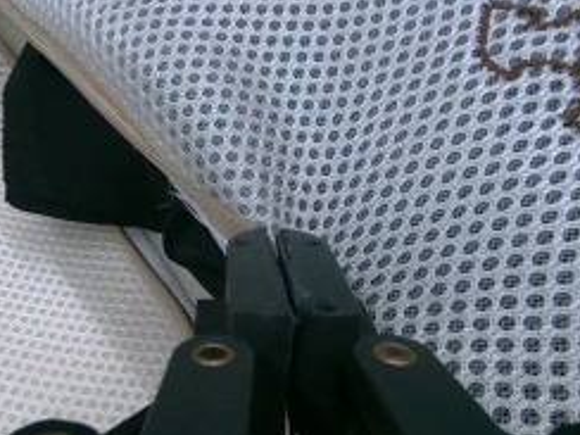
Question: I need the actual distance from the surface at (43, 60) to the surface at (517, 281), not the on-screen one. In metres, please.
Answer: 0.157 metres.

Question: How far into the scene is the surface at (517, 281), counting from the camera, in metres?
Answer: 0.115 metres.

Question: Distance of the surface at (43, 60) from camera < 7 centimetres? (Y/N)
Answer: N.

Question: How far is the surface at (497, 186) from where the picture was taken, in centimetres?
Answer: 12.3 centimetres.

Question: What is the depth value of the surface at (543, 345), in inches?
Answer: 4.1 inches.

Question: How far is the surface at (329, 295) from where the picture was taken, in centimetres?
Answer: 8.2 centimetres.

